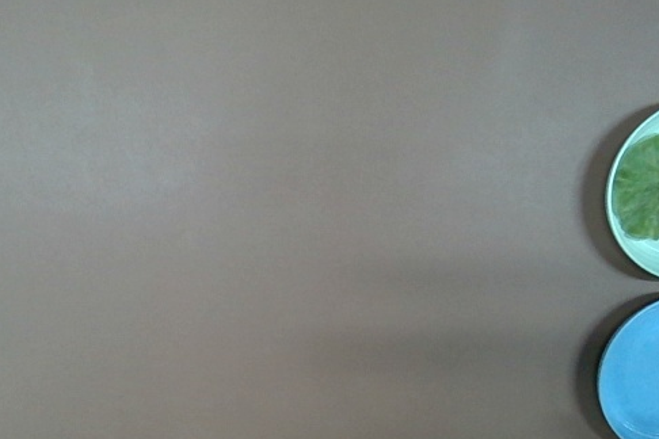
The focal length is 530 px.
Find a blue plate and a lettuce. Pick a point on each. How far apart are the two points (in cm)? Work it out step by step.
Blue plate: pixel (644, 362), depth ≈ 59.9 cm
Lettuce: pixel (651, 180), depth ≈ 57.1 cm
Difference in the image plane ≈ 20.5 cm
Depth difference = 59.9 - 57.1 = 2.8 cm
Distance = √(difference in the image plane² + depth difference²) = √(20.5² + 2.8²) = 20.7 cm
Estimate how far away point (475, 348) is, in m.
0.612
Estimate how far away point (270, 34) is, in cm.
57.0
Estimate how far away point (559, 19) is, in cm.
56.1
